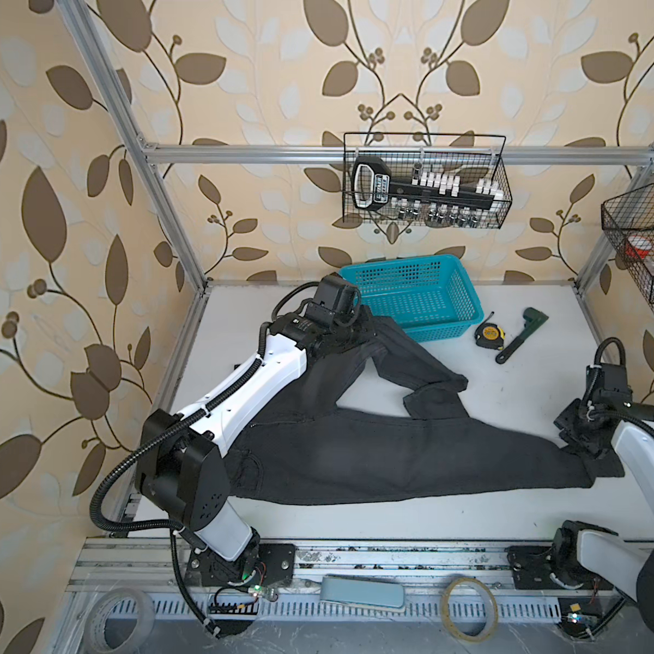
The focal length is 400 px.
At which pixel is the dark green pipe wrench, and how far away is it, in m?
(533, 317), 1.128 m
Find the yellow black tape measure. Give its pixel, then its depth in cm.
(489, 335), 107.2 cm
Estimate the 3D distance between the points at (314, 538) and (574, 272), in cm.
105.5
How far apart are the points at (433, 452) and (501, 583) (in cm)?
26.6
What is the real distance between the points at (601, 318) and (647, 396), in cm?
28.4
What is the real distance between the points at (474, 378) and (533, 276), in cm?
41.1
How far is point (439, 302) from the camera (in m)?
1.187
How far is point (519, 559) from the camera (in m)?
0.761
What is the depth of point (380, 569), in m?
0.762
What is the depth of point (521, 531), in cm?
78.7
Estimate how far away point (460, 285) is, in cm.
111.3
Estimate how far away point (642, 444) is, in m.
0.538
